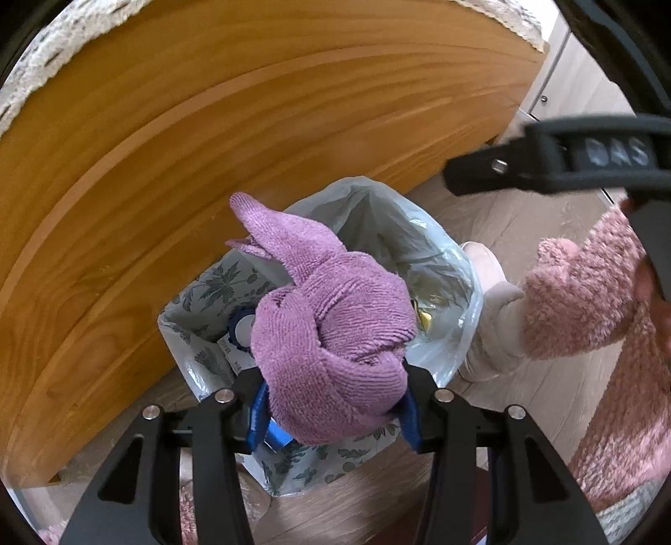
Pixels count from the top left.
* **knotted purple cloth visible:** Y
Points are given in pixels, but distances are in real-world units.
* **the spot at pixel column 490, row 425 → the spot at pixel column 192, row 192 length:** 0.188 meters
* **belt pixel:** No belt in view
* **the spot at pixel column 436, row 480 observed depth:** 0.044 meters
